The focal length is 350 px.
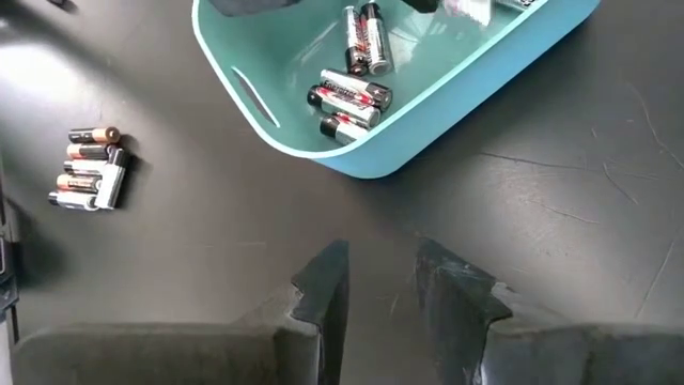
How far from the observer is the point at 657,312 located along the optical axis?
152 millimetres

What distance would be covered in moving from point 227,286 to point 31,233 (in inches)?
8.92

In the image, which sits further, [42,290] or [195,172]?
[42,290]

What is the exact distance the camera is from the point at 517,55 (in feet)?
0.525

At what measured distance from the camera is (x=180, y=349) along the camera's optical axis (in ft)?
0.120

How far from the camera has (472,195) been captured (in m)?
0.191

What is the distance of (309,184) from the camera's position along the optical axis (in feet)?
0.747

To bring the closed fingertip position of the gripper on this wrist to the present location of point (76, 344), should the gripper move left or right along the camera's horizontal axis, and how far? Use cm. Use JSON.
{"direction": "left", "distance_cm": 3.9}

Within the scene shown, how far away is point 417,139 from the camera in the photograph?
17.3 centimetres

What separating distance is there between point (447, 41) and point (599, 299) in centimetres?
16.4

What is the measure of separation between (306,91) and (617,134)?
7.15 inches

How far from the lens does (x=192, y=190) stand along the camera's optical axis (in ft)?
0.855

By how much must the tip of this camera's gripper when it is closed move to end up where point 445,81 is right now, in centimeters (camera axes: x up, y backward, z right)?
(6.0, -1.8, 2.6)

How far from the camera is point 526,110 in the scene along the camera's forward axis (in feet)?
0.633

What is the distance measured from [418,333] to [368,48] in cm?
17.3

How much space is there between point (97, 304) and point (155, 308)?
2.33 inches

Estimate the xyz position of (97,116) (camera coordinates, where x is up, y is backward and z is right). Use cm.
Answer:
(7.6, -32.6, -23.4)

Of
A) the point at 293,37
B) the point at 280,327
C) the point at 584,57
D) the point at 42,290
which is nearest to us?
the point at 280,327

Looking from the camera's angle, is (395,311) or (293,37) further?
(293,37)

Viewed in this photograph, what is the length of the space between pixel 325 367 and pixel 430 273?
0.034m

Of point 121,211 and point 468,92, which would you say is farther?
point 121,211

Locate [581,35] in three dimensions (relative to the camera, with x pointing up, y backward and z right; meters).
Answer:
(0.090, -0.193, 0.132)

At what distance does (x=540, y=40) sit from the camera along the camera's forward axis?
0.162 meters

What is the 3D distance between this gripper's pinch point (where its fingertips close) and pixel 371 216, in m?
0.099

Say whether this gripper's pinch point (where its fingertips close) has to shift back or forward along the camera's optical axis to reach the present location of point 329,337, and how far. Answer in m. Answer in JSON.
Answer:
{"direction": "back", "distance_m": 0.039}

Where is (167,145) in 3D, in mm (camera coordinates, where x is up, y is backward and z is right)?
(41, -282, -145)

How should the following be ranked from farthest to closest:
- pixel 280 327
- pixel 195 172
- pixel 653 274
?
pixel 195 172 → pixel 653 274 → pixel 280 327
